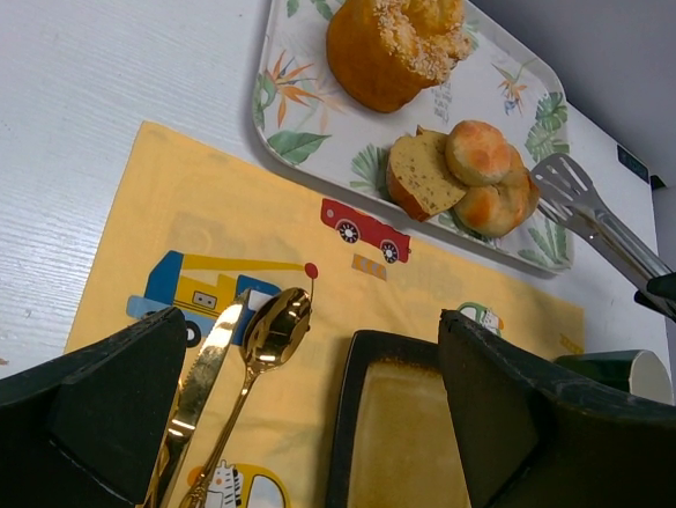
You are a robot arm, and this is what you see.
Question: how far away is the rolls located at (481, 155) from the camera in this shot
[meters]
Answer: 0.411 m from the camera.

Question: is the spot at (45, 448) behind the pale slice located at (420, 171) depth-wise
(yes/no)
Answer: No

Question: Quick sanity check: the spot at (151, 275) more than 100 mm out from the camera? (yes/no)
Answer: Yes

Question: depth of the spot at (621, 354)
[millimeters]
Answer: 440 mm or so.

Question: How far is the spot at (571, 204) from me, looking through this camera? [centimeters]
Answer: About 46.2 cm from the camera.

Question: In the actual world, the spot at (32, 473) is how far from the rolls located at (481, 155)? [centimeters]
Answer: The distance is about 40.3 cm.

